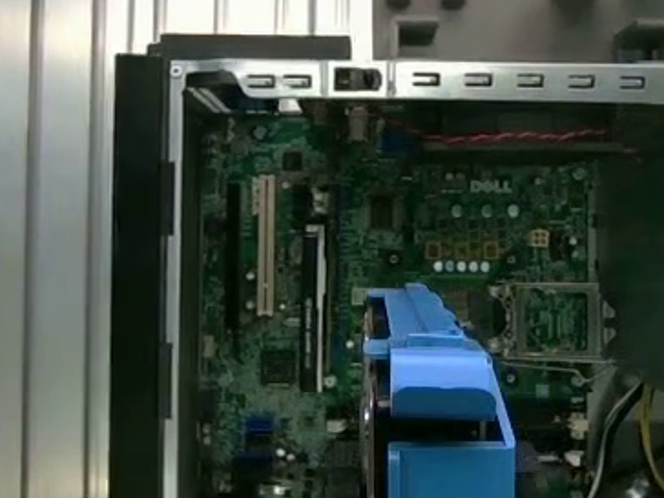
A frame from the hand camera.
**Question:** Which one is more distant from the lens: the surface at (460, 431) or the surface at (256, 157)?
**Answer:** That would be the surface at (256, 157).

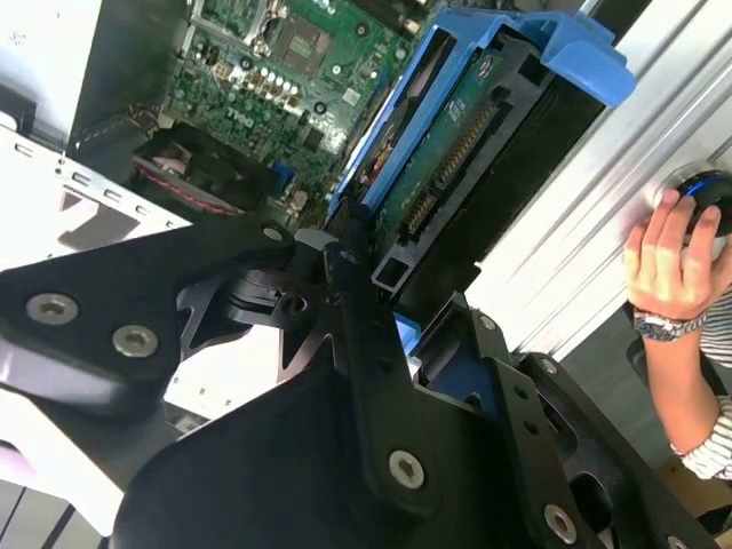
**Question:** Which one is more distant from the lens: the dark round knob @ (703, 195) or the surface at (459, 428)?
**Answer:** That would be the dark round knob @ (703, 195).

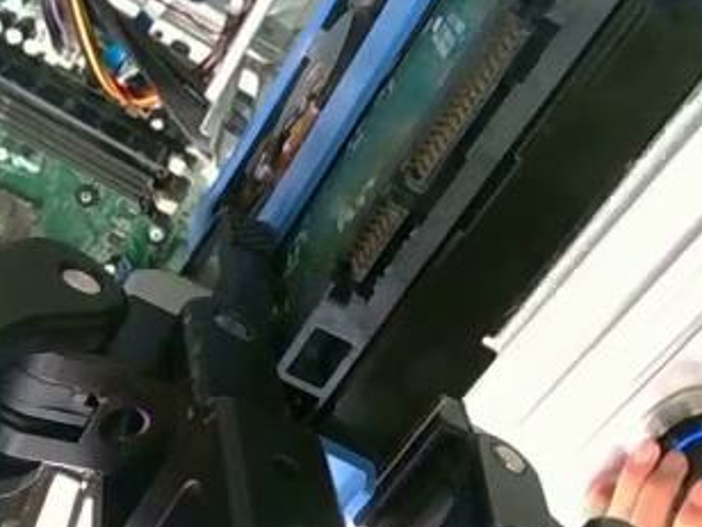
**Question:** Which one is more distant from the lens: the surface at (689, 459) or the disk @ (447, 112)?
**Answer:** That would be the surface at (689, 459).

